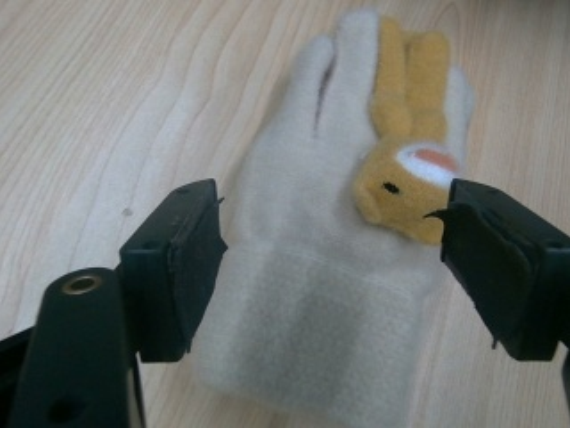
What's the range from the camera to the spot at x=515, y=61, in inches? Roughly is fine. Looks like 9 inches.
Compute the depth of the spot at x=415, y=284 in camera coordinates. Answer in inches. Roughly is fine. Roughly 6 inches.
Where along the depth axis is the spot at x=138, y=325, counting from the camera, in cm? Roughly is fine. About 8 centimetres from the camera.
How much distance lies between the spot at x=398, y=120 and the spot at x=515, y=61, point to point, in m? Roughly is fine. It comes to 0.13 metres.
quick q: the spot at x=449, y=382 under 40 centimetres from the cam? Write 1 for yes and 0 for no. 1
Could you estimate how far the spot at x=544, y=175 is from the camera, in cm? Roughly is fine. It's 20 centimetres away.
